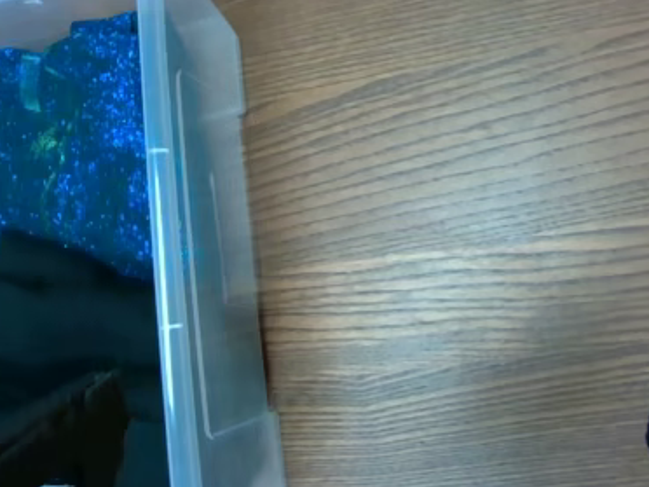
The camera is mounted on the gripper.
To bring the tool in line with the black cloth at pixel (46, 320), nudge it left.
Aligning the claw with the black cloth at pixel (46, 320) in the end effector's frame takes 0.209 meters to the left and 0.139 meters down.
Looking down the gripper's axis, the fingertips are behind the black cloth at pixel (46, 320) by 0.206 meters.
